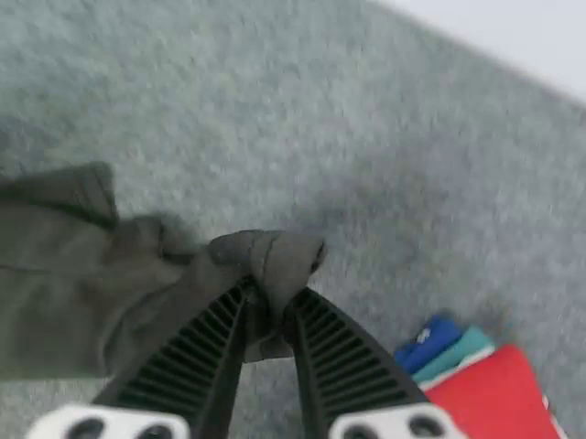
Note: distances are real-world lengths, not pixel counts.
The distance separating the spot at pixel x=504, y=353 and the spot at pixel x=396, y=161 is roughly 6 inches.
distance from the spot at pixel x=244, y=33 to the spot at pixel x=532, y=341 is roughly 14 inches
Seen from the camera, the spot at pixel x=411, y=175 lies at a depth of 14 inches.
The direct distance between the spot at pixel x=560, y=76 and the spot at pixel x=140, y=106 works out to 14 inches.
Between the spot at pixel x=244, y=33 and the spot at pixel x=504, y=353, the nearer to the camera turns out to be the spot at pixel x=504, y=353.
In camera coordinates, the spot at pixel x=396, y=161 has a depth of 14 inches.
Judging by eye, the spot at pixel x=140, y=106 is 12 inches from the camera.
